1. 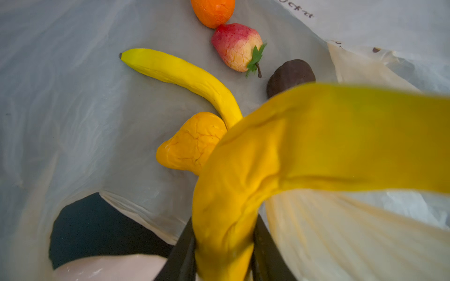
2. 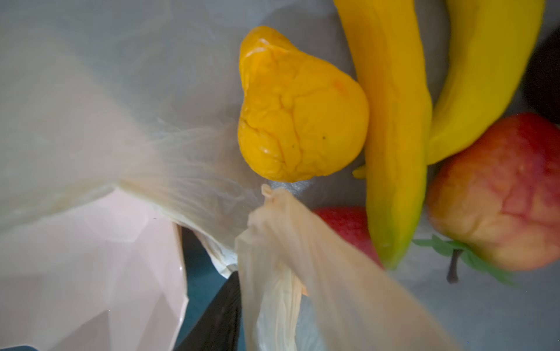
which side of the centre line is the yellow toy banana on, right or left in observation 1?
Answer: left
